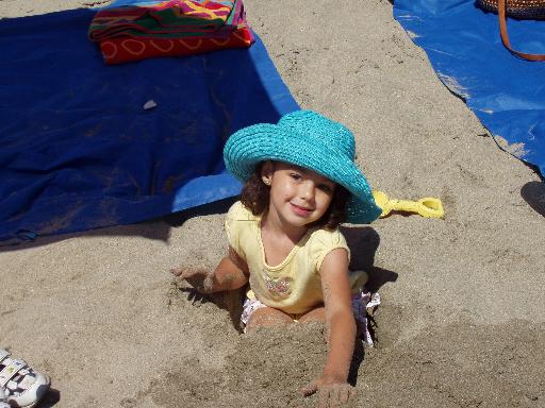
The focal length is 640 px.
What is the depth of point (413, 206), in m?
2.746
